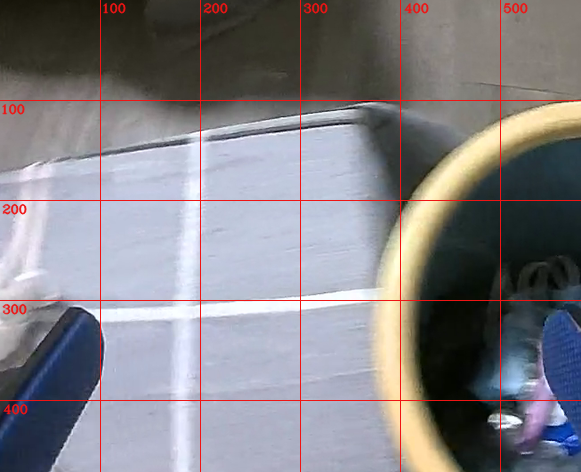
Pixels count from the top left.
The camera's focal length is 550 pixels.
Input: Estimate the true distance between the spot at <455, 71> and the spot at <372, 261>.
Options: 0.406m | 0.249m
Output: 0.406m
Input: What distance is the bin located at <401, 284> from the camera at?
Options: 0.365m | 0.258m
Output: 0.258m
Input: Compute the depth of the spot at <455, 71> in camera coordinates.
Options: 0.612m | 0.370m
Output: 0.612m
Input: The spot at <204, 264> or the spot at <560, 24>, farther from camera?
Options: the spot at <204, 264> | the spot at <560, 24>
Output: the spot at <560, 24>
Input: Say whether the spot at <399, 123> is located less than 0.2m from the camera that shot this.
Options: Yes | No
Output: No
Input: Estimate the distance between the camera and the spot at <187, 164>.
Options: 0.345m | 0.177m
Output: 0.345m
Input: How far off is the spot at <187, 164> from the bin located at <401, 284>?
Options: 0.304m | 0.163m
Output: 0.163m
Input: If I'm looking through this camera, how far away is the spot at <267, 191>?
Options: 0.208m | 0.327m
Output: 0.327m
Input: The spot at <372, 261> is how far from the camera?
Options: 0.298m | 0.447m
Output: 0.298m
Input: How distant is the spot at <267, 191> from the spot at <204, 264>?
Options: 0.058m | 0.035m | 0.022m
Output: 0.058m
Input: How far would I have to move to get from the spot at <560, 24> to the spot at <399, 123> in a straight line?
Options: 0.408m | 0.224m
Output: 0.408m
